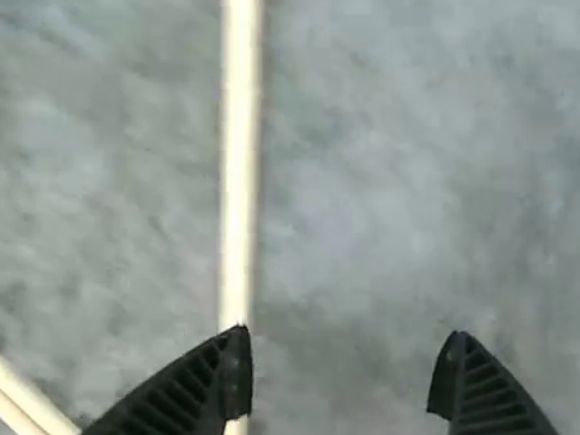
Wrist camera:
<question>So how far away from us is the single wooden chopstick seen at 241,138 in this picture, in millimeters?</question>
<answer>148 millimeters</answer>
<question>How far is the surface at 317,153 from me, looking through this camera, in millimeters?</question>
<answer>152 millimeters</answer>
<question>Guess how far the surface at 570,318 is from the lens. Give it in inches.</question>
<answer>6.8 inches</answer>
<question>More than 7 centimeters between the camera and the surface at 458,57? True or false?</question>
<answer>True</answer>
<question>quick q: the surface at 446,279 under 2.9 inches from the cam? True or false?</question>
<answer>False</answer>
